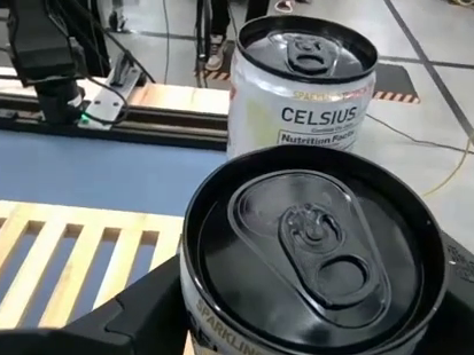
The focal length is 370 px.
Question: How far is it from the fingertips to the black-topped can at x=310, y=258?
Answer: 0.027 m

